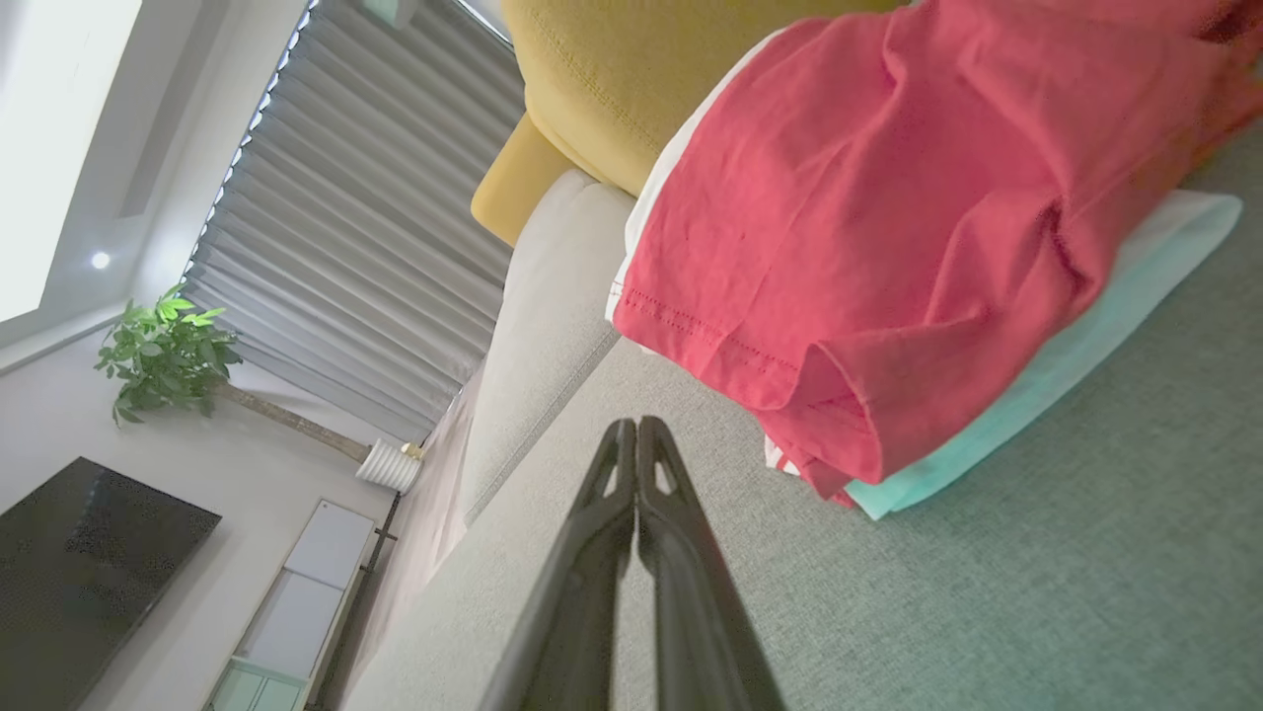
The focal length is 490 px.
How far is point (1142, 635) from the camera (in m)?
0.103
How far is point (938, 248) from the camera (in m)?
0.136
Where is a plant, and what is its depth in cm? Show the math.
Location: (163, 352)
Edge pixels: (148, 306), (186, 408)
Apparent size = √((186 - 148)² + (408 - 306)²) = 109 px
True size ≈ 64.6 cm
Distance from the camera = focal length · true size / apparent size = 490 · 64.6 / 109 = 290.4 cm
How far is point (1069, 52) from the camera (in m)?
0.125
